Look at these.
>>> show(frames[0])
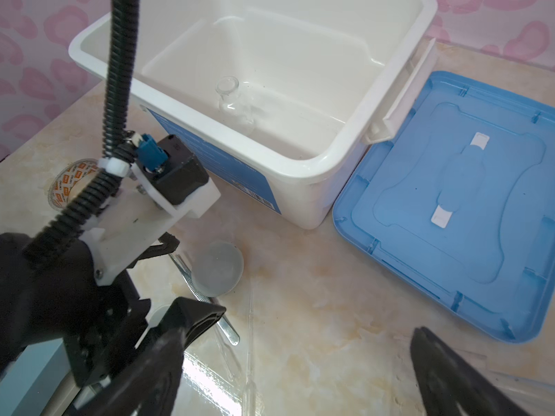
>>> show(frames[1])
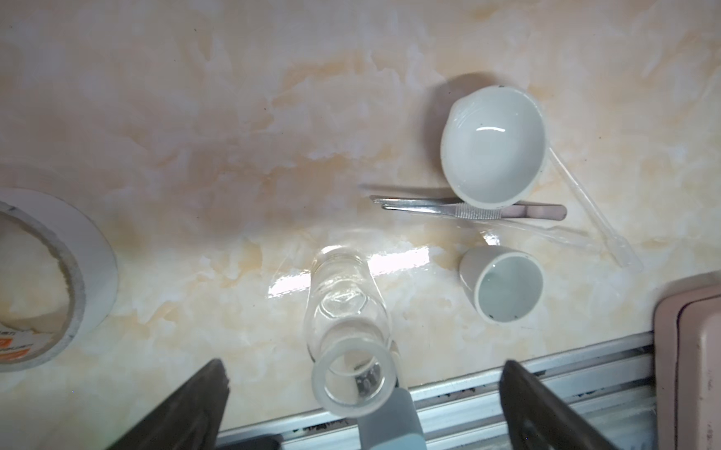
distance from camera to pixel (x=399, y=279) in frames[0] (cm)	27.0
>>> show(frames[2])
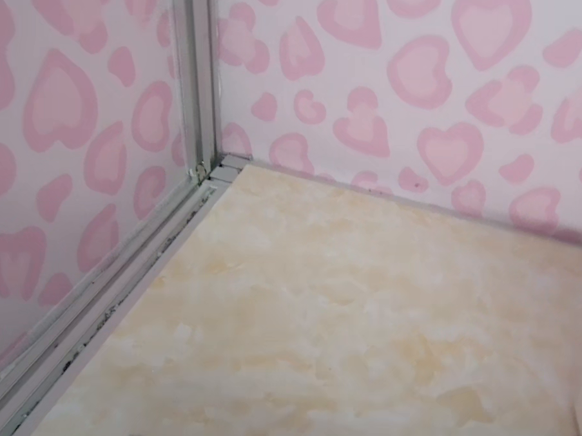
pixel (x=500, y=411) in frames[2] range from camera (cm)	29.3
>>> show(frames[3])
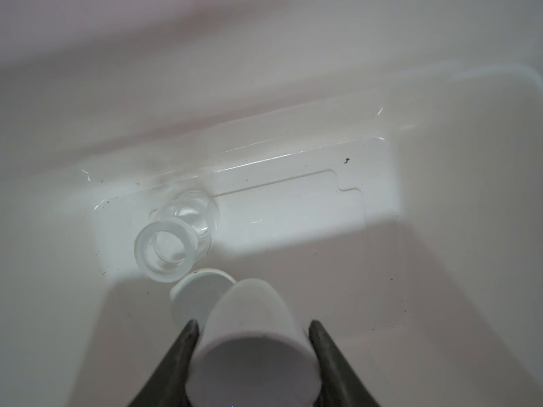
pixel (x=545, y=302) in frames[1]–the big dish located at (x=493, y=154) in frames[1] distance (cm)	11.9
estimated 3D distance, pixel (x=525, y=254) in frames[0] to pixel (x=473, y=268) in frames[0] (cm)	6.3
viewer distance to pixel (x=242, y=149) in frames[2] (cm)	56.7
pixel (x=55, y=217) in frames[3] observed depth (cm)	19.2
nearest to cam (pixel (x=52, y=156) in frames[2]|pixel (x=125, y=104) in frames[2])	pixel (x=52, y=156) in frames[2]
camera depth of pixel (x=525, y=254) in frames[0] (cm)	24.9
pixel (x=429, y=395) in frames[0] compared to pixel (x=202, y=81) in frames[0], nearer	pixel (x=429, y=395) in frames[0]
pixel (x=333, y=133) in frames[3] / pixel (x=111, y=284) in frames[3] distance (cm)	24.1
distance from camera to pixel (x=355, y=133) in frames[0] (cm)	15.8
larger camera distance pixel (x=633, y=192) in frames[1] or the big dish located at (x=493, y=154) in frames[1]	pixel (x=633, y=192) in frames[1]
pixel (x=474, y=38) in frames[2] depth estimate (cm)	40.5
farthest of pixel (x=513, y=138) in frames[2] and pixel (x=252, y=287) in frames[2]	pixel (x=513, y=138) in frames[2]
